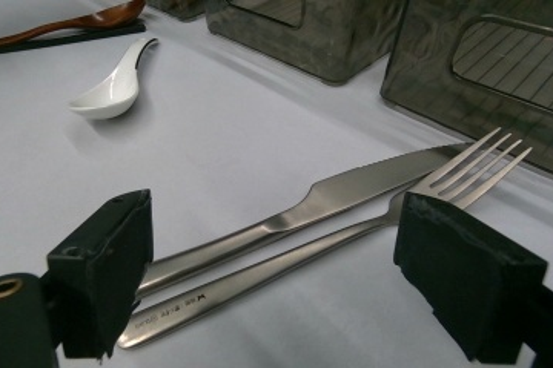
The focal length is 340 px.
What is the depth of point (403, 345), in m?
0.120
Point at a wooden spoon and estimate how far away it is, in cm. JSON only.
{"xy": [106, 22], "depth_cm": 31.9}
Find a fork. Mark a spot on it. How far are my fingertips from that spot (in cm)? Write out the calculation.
Where the fingertips would meet: pixel (267, 203), depth ≈ 11.2 cm
Fork: pixel (169, 315), depth ≈ 13.4 cm
Ahead = object depth − fingertip depth = 13.4 − 11.2 = 2.2 cm
Right of the fingertips ≈ -3.7 cm
Down from the fingertips ≈ 4.6 cm
Total distance = √(ahead² + right² + down²) = √(2.2² + (-3.7)² + 4.6²) = 6.3 cm
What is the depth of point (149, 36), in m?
0.315
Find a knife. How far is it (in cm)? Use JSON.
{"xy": [352, 187], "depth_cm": 16.6}
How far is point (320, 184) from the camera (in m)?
0.170
